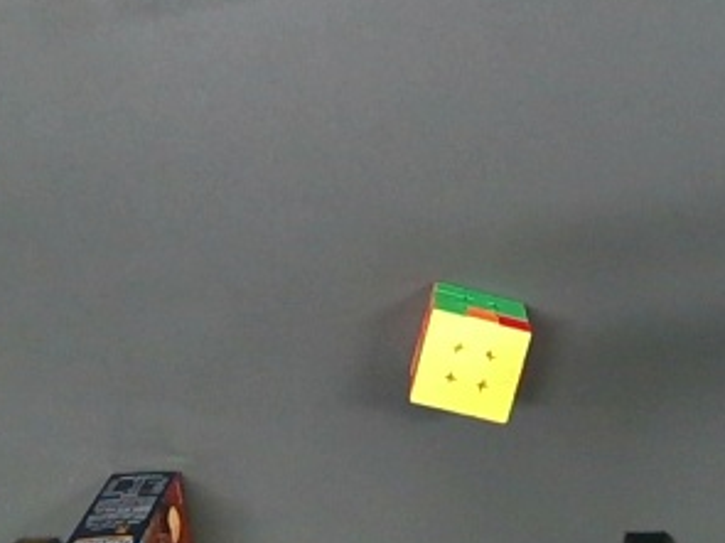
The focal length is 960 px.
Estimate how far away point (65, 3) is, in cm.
52.7
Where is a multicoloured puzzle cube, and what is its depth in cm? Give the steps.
Pixel: (475, 340)
Edges: (417, 339), (522, 365)
Size in pixels = √((522 - 417)² + (365 - 339)²) = 108 px
Actual size ≈ 5.8 cm
Distance = focal length × actual size / size in pixels = 960 × 5.8 / 108 = 51.6 cm
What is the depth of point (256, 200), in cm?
55.4
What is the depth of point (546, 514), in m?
0.603
